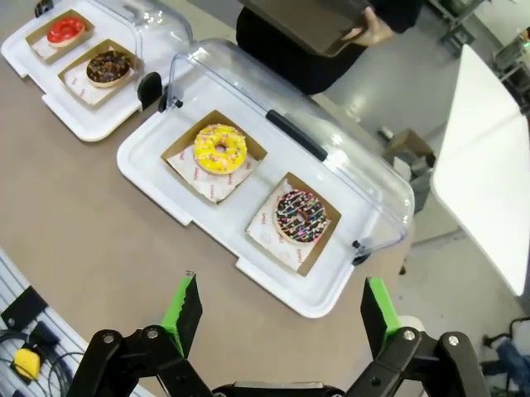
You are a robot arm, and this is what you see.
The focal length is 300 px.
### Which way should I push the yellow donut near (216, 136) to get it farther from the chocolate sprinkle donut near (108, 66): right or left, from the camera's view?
Right.

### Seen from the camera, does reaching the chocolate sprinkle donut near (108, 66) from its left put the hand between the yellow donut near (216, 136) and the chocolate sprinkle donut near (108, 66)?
No.

